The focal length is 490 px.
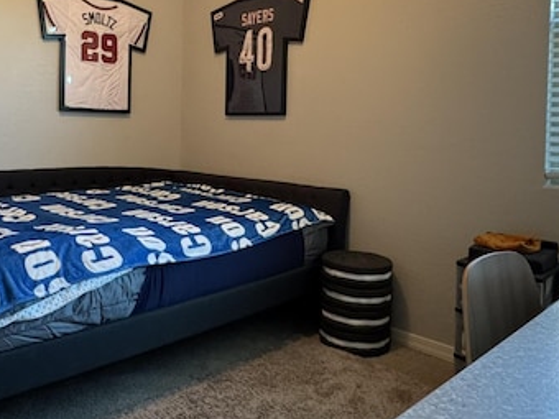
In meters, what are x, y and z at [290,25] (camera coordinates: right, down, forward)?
(0.06, -1.17, 3.01)

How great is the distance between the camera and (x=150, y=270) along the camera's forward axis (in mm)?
1999

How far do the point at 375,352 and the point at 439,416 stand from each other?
6.73 ft

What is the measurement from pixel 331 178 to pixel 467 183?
0.77 metres

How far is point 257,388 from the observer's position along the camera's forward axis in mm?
2238

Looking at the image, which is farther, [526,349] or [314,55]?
[314,55]

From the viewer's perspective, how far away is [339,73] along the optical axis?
2.87m

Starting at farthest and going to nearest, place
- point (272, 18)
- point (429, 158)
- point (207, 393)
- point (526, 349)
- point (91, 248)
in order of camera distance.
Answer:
point (272, 18) > point (429, 158) > point (207, 393) > point (91, 248) > point (526, 349)

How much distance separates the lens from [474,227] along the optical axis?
254cm

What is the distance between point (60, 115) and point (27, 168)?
41 cm

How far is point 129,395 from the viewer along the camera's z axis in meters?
2.11

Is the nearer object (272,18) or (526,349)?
(526,349)

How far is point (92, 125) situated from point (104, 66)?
43 centimetres

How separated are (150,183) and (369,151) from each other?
1680mm

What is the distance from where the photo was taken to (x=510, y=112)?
2.36m

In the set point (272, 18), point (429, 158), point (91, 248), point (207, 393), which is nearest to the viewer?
point (91, 248)

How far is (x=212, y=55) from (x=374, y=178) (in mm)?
1573

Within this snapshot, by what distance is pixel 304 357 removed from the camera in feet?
8.42

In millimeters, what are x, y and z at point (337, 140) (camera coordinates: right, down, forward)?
(332, -421, 2938)

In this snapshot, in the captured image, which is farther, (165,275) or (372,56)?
(372,56)

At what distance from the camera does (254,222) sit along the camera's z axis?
2.48 m

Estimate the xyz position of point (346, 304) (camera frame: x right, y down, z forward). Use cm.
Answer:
(31, 45, 259)

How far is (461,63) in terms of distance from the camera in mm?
2453
